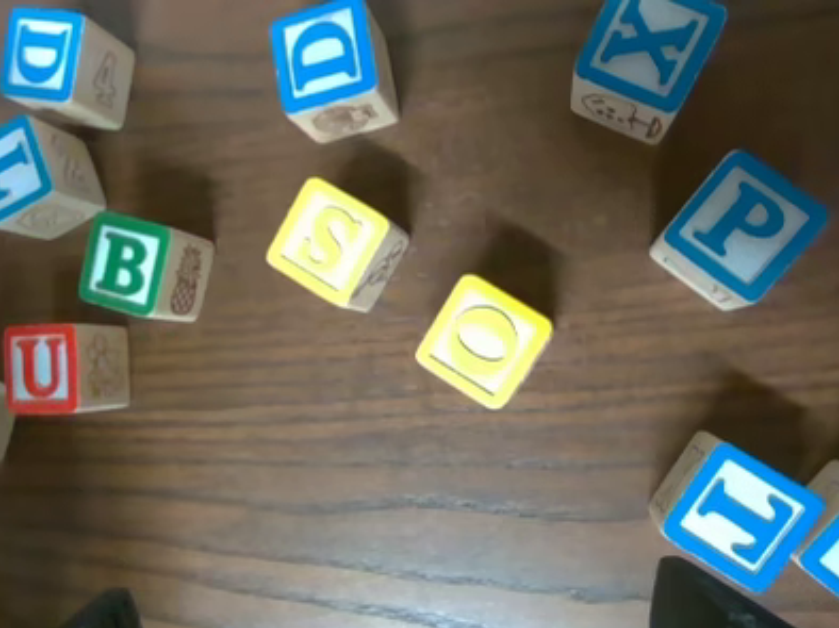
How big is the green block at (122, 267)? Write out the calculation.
True size ≈ 3.0 cm
Opposite edges: (113, 308), (135, 219)
Size in pixels = √((135 - 113)² + (308 - 219)²) = 92 px
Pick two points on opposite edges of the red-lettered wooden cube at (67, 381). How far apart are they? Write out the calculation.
True size ≈ 3.0 cm
Opposite edges: (67, 324), (67, 414)
Size in pixels = 414 - 324 = 90 px
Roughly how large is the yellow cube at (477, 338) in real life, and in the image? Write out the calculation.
True size ≈ 2.9 cm
Opposite edges: (440, 315), (528, 370)
Size in pixels = √((528 - 440)² + (370 - 315)²) = 104 px
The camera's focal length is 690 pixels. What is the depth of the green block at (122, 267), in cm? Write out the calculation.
Distance from the camera = focal length · true size / size in pixels = 690 · 3.0 / 92 = 22.5 cm
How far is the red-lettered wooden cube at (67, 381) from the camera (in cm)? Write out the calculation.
Distance from the camera = focal length · true size / size in pixels = 690 · 3.0 / 90 = 23.0 cm
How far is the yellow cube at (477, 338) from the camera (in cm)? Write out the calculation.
Distance from the camera = focal length · true size / size in pixels = 690 · 2.9 / 104 = 19.2 cm
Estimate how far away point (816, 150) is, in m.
0.20
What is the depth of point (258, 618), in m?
0.25
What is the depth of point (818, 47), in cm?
19.8
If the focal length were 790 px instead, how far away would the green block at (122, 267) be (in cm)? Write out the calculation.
Distance from the camera = focal length · true size / size in pixels = 790 · 3.0 / 92 = 25.8 cm
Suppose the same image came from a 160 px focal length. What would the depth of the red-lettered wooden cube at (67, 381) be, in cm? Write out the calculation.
Distance from the camera = focal length · true size / size in pixels = 160 · 3.0 / 90 = 5.3 cm
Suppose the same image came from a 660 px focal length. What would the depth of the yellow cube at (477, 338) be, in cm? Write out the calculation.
Distance from the camera = focal length · true size / size in pixels = 660 · 2.9 / 104 = 18.4 cm
